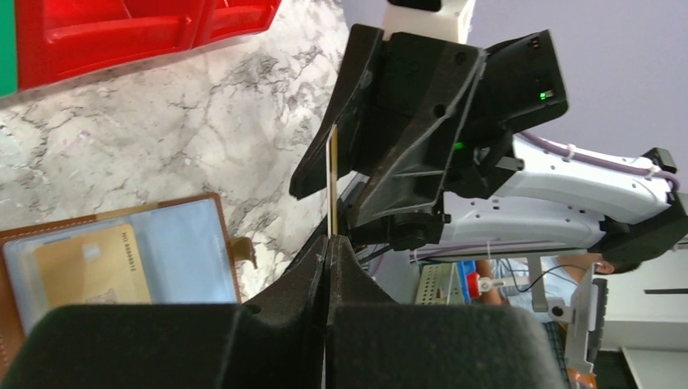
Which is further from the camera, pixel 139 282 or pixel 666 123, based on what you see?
pixel 666 123

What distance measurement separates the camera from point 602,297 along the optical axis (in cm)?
60.7

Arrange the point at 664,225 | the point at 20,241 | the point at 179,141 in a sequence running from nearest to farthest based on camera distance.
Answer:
1. the point at 20,241
2. the point at 179,141
3. the point at 664,225

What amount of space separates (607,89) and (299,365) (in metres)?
0.74

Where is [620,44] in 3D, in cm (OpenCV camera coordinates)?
(44.3, -25.2, 56.5)

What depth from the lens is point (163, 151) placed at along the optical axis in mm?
260

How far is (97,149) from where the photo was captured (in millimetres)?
216

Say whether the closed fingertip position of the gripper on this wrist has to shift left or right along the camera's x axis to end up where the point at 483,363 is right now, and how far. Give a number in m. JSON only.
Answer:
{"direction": "right", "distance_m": 0.019}

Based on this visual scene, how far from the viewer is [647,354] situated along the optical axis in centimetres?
294.2

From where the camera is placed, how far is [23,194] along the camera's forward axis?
180mm

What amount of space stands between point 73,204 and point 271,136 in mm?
216

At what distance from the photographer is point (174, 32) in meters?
0.23

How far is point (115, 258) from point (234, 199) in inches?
5.01

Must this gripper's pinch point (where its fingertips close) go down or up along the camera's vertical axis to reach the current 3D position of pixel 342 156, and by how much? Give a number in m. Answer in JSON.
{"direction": "up", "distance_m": 0.047}

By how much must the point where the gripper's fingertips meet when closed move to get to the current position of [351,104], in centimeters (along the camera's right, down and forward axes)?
(1.0, -7.7, 6.8)

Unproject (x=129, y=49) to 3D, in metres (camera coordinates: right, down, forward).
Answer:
(-0.128, -0.088, 0.204)

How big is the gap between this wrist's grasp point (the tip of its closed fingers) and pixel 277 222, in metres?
0.24

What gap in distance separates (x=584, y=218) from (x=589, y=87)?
313 mm

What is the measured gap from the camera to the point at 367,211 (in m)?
0.18

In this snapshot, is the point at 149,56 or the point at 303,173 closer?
the point at 303,173

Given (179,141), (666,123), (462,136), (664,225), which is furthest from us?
(666,123)

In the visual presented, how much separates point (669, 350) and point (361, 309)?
413.2 centimetres

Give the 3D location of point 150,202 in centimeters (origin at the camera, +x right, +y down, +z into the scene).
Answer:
(-13.8, 0.2, 24.6)

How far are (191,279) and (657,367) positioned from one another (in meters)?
3.92

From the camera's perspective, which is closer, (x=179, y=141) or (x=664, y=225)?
(x=179, y=141)

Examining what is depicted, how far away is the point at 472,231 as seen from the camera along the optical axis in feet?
1.50

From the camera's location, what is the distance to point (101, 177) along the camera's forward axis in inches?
8.53
